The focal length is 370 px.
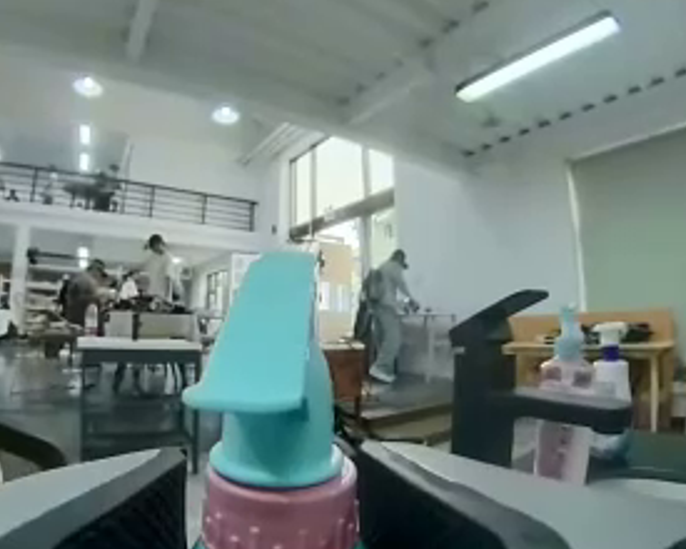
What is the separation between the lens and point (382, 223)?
5.405 metres

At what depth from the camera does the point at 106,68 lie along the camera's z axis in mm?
2035

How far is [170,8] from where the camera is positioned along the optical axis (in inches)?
75.74

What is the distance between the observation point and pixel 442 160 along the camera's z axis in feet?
13.606

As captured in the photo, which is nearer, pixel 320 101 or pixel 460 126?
pixel 320 101

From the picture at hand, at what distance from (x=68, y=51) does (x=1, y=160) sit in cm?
432.9

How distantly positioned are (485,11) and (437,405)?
3098 mm

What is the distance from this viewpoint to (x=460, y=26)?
7.646 feet

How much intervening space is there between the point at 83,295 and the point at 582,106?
211.42 inches

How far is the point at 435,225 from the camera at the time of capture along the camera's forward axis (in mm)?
4897

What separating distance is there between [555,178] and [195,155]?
4.844 metres

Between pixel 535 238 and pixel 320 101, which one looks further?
pixel 535 238

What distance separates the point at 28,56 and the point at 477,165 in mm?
4560

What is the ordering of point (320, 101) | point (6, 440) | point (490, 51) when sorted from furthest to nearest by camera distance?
point (320, 101) → point (490, 51) → point (6, 440)

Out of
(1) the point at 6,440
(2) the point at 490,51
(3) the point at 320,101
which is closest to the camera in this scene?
(1) the point at 6,440

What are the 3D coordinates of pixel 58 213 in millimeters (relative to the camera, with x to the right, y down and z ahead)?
(-4323, -945, 4697)

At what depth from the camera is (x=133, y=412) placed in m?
2.072

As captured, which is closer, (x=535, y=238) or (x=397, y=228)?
(x=535, y=238)

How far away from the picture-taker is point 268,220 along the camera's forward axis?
567.2cm

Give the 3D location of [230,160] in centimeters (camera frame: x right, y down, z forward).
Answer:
(-173.5, -181.6, 561.7)

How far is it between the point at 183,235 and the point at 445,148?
12.166ft

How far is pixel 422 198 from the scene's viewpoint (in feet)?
16.580

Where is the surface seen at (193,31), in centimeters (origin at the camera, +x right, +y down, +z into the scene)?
(-96.3, -169.0, 216.2)
